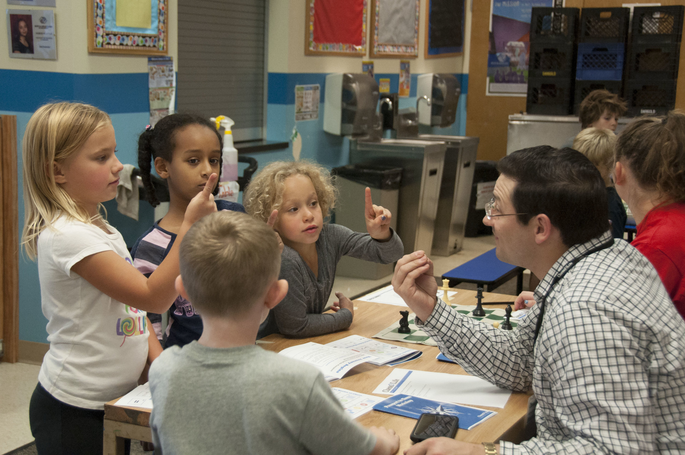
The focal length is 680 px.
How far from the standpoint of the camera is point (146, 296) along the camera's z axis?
1607 mm

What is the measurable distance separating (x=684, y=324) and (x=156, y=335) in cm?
148

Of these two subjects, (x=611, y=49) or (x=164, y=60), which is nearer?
(x=164, y=60)

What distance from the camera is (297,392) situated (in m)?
1.06

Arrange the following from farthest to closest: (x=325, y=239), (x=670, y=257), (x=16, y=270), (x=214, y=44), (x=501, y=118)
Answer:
(x=501, y=118) → (x=214, y=44) → (x=16, y=270) → (x=325, y=239) → (x=670, y=257)

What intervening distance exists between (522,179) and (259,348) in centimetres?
77

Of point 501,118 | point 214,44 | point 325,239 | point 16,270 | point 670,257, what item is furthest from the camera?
point 501,118

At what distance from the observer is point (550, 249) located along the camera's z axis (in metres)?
1.53

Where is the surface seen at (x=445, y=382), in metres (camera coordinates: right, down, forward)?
(0.27, 0.41, 1.77)

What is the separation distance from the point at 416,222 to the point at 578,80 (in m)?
1.99

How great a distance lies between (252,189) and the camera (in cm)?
238

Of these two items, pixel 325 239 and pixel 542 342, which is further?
pixel 325 239

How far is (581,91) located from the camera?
612 cm

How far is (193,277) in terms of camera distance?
113 cm

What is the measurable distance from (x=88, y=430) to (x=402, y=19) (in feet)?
18.3

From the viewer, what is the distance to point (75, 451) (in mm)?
1630

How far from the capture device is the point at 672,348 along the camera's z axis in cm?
130

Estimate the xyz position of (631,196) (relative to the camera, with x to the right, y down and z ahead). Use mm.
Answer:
(898, -96, 2104)

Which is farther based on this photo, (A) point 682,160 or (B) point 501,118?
(B) point 501,118

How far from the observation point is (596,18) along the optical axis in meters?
6.03

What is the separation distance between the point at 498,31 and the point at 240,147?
4.14m

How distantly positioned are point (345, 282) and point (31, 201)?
12.9 ft

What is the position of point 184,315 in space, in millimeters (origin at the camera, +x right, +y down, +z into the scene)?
(-489, 272, 2094)
